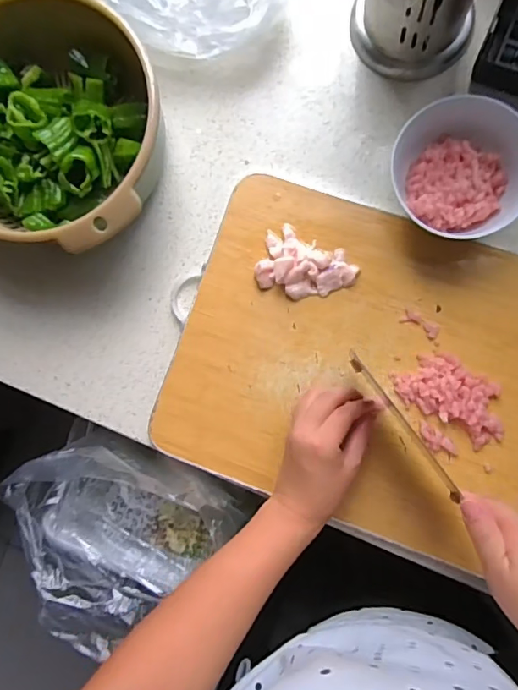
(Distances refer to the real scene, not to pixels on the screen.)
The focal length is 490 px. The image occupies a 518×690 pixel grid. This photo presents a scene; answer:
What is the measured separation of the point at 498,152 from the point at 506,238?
0.080 metres

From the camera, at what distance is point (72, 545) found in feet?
1.890

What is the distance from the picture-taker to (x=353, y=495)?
1.542 ft

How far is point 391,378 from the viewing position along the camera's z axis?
0.466 m

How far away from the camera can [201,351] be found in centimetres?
49.6

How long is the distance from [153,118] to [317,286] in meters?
0.212

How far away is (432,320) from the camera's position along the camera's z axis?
46.7 cm

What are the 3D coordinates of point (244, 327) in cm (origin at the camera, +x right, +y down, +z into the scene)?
(-1.4, -1.7, 49.2)

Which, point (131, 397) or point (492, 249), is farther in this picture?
point (131, 397)

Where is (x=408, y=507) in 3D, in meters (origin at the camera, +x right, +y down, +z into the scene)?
(0.143, 0.154, 0.458)

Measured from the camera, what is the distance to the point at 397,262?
0.473 metres

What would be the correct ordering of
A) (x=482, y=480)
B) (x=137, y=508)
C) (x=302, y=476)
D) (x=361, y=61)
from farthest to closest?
(x=137, y=508), (x=361, y=61), (x=482, y=480), (x=302, y=476)

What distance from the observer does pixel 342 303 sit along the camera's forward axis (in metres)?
0.479

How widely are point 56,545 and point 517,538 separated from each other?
481mm

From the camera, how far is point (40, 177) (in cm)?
50.4

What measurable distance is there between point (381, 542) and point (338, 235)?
0.299 metres

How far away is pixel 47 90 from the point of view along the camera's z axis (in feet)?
1.675

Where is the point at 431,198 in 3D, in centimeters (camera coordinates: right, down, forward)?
(15.8, -13.4, 44.3)

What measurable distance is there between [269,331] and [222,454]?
0.429 feet

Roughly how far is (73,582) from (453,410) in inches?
16.88

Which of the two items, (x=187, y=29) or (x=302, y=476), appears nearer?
(x=302, y=476)

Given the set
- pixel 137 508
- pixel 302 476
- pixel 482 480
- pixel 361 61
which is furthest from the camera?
pixel 137 508

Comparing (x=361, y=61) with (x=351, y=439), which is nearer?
(x=351, y=439)
